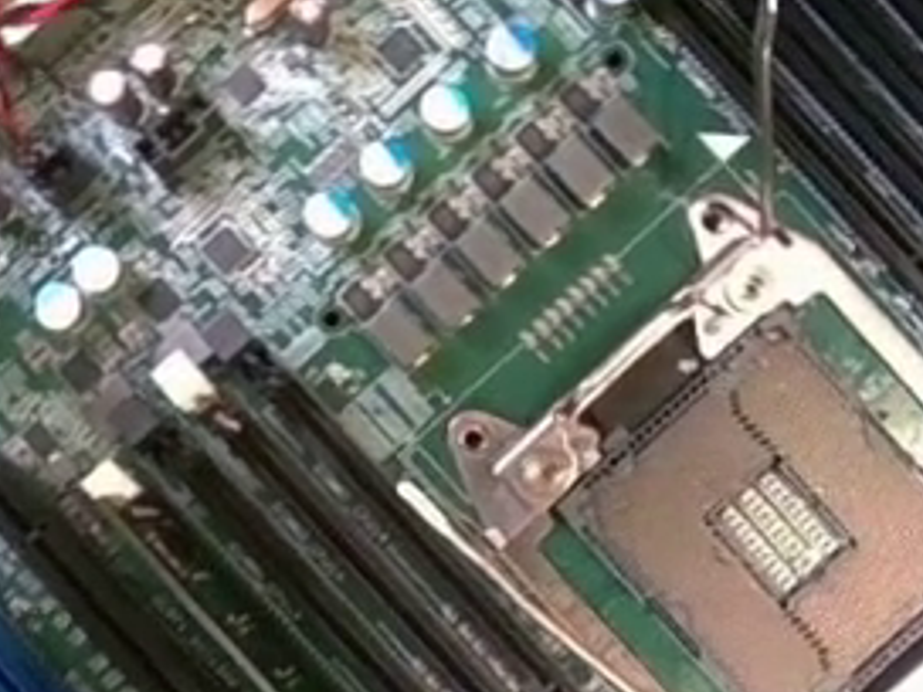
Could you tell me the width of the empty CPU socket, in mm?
59 mm
